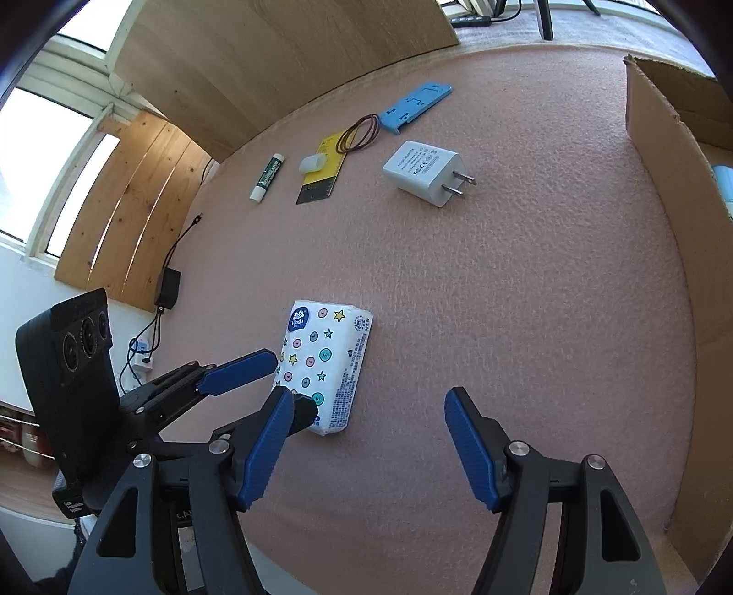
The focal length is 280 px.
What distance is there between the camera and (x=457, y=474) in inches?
4.91

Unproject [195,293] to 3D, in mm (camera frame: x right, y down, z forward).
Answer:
(-257, -35, 363)

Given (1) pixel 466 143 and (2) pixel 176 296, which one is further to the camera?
(2) pixel 176 296

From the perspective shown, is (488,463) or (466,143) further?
(466,143)

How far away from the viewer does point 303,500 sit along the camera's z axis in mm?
172

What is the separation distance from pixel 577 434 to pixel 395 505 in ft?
0.349

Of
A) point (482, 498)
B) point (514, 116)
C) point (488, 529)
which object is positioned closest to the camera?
point (482, 498)

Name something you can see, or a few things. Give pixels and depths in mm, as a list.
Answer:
- tissue pack (325, 366): 155 mm

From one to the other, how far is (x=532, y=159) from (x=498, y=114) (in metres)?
0.059

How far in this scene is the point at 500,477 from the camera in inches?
2.49

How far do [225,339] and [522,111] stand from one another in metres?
0.352

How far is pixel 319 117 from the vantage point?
307mm

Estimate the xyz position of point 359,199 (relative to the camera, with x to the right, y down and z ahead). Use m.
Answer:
(-0.007, -0.095, 0.214)

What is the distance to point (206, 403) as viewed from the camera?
274 mm

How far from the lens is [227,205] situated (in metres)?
0.385

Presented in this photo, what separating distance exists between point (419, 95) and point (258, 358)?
272 millimetres

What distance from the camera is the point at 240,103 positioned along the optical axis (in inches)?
14.04

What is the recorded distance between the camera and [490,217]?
150mm
